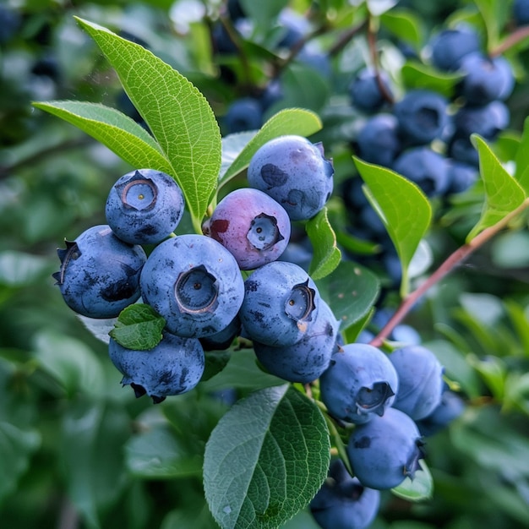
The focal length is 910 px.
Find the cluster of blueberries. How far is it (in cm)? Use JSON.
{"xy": [206, 269], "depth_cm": 13.2}
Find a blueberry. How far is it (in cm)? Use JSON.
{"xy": [193, 285], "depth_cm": 13.5}
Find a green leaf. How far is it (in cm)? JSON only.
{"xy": [169, 115], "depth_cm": 14.5}
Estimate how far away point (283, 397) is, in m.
0.16
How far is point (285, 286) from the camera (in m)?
0.14
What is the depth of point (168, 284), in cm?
13.3
